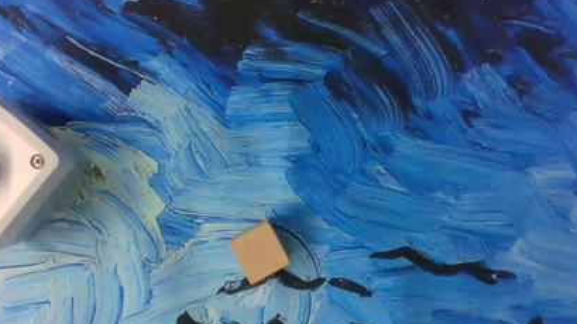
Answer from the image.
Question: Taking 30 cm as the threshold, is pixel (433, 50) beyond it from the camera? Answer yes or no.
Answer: Yes.

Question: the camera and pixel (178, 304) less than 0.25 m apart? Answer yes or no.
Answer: No.

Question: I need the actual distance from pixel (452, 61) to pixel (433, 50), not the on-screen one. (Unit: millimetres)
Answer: Around 14 mm.

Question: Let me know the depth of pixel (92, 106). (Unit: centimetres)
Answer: Around 41.4 cm.

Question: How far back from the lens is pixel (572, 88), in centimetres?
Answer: Around 43.5 cm.

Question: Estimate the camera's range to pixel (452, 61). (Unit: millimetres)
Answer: Around 430 mm.

